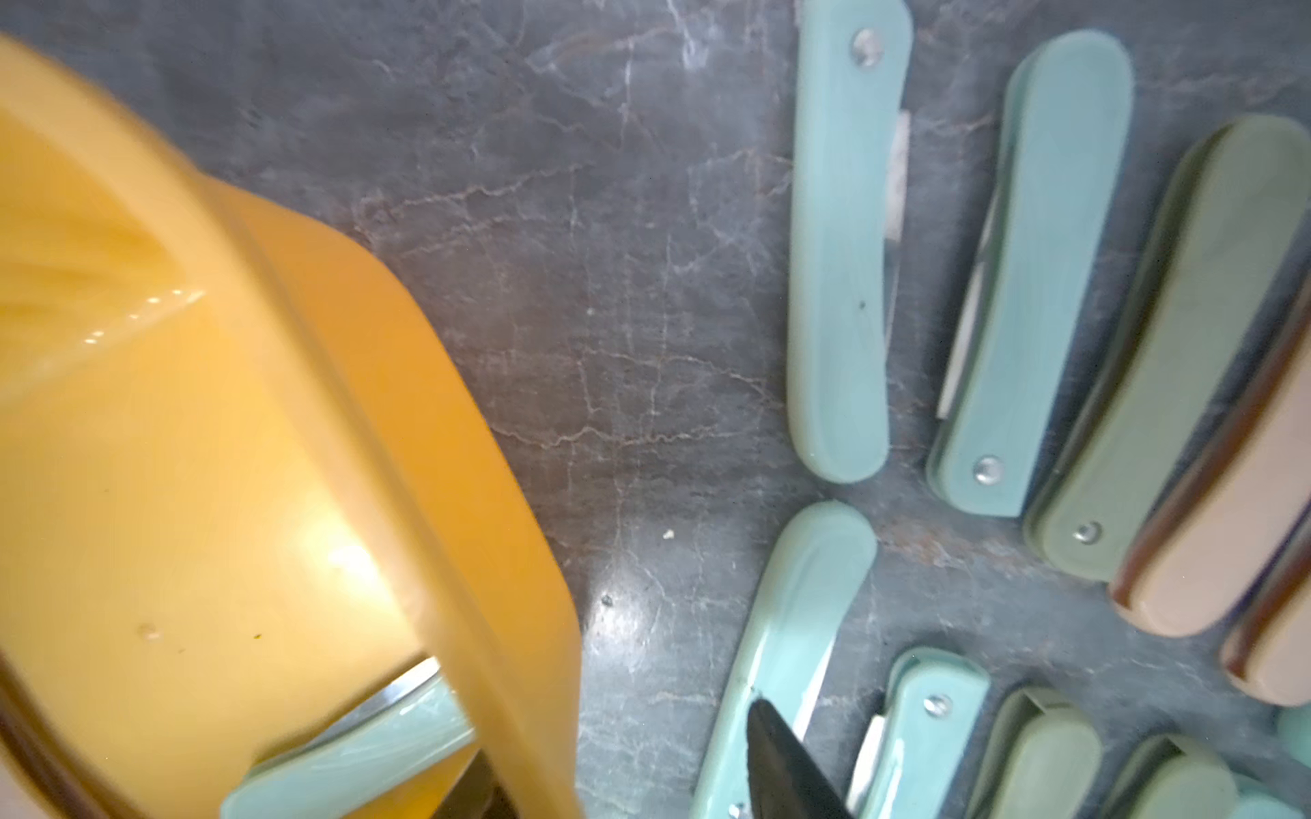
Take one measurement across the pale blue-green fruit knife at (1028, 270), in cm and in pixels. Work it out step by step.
Physical size ≈ 2.4 cm
Opposite edges: (976, 259), (1087, 283)
Size in pixels = sqrt((1087 - 976)^2 + (283 - 259)^2) = 114 px
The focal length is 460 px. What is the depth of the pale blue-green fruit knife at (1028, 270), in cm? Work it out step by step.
Distance from the camera = focal length * physical size / size in pixels = 460 * 2.4 / 114 = 9.7 cm
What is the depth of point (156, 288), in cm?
10.2
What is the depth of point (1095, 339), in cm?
11.2
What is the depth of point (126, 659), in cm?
12.4
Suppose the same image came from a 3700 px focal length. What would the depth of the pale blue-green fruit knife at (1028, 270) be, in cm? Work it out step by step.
Distance from the camera = focal length * physical size / size in pixels = 3700 * 2.4 / 114 = 77.9 cm
